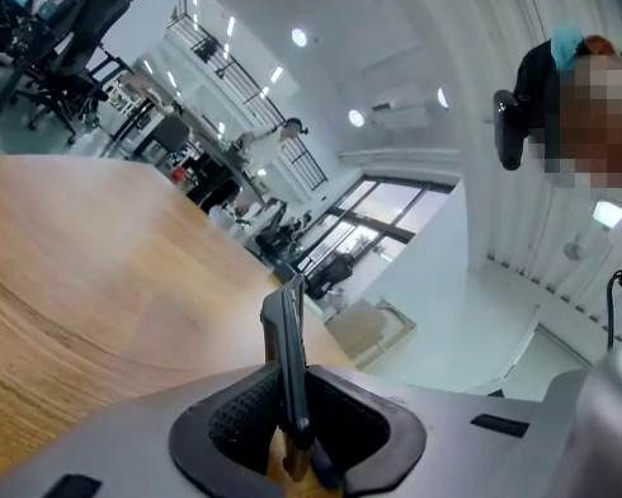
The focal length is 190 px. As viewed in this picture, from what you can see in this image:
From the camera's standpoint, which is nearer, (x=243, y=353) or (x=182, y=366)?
(x=182, y=366)

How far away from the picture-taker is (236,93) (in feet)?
15.973

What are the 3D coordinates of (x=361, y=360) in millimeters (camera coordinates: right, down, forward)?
(713, 1490, 2348)

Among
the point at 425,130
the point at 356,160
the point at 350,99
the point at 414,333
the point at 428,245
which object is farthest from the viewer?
the point at 356,160

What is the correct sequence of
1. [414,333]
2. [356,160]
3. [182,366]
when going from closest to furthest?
[182,366] < [414,333] < [356,160]

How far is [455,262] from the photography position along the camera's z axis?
2749mm

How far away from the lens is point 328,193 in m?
6.539

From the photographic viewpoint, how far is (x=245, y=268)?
558mm

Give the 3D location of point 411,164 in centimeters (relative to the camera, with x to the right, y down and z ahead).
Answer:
(272.7, -229.5, 482.7)

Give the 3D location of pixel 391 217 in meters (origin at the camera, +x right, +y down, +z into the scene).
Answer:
(1.992, -0.785, 4.668)

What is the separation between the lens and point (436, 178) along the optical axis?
4.417 metres

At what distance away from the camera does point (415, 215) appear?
4.324 metres

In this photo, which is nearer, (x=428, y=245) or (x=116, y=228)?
(x=116, y=228)

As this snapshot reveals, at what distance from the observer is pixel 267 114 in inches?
219.37

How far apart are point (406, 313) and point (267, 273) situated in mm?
2636

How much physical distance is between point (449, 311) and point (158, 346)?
3149 millimetres

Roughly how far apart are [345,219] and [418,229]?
6.828 ft

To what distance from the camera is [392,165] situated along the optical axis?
17.343 ft

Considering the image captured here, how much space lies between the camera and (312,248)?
5.484m

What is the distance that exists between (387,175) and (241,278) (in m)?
6.366

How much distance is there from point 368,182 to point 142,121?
288.01 inches

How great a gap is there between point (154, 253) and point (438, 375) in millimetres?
2933

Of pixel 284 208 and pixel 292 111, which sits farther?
pixel 292 111
